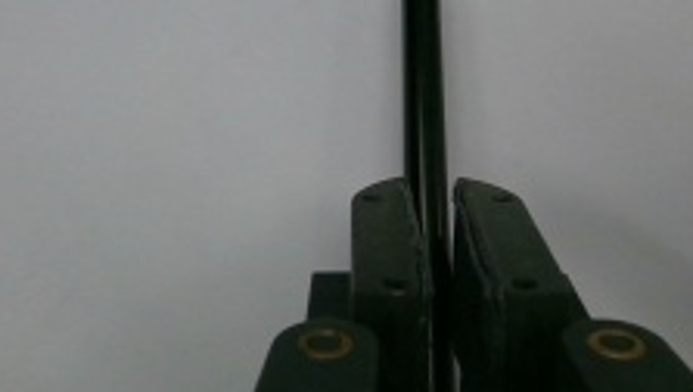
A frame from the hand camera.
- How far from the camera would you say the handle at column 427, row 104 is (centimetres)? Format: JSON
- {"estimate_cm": 12.1}
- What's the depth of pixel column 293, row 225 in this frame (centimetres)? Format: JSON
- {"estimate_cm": 12.7}
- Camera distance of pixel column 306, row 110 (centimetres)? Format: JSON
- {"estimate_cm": 13.6}
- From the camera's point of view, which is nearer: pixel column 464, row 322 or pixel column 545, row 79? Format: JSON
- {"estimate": "pixel column 464, row 322"}
